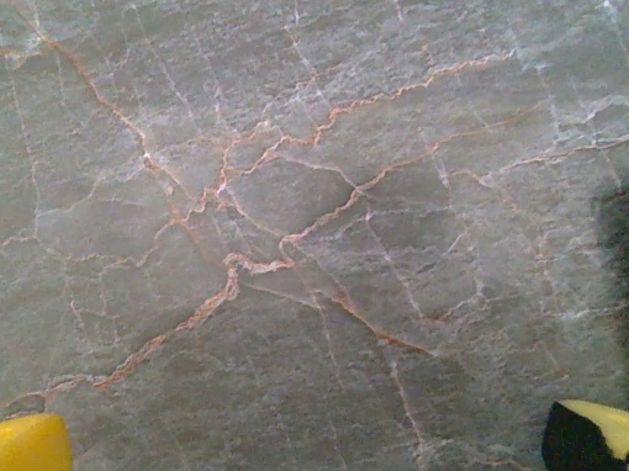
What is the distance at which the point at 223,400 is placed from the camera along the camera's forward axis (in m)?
0.102

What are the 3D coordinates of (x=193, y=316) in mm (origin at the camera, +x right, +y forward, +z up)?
(-26, 102, -17)

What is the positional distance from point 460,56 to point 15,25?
0.313 ft

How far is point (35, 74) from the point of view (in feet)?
0.344

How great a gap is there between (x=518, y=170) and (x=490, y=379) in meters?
0.041

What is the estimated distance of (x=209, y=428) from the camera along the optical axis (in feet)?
0.337

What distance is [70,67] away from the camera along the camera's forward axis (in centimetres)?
10.4

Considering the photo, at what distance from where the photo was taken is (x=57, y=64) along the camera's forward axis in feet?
0.341

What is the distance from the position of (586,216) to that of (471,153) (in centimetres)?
2.5

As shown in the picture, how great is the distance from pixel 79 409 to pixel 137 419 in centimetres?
1.4

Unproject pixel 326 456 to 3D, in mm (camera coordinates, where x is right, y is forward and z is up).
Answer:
(2, 100, -46)

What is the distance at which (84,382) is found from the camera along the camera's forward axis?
106mm

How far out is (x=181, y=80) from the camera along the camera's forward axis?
10.1 centimetres

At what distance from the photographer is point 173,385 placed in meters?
0.103

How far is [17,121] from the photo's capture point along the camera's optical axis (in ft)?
0.346

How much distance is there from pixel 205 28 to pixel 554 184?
7.6 cm

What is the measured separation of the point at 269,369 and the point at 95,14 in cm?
8.4

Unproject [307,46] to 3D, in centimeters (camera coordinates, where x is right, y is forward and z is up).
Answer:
(-0.1, 9.8, 3.8)
